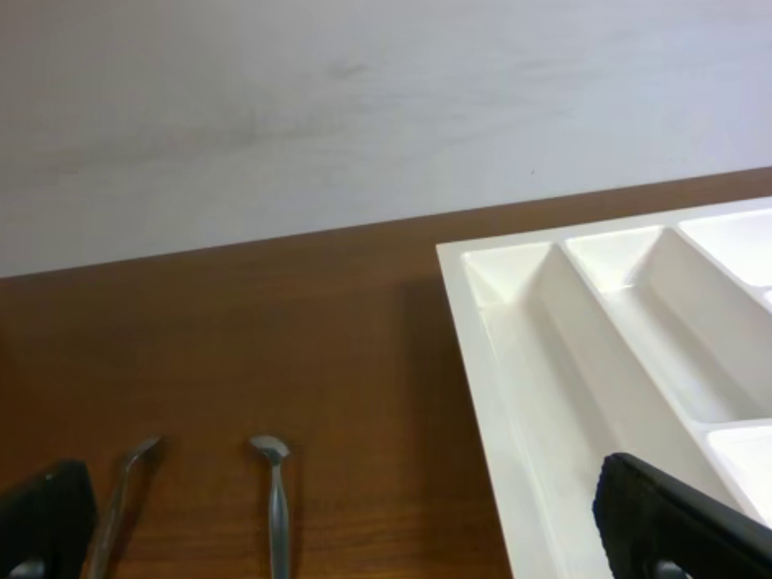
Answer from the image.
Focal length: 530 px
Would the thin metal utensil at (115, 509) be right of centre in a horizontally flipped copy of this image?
Yes.
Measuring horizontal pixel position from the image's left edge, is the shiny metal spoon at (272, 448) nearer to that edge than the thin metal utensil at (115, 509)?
No.
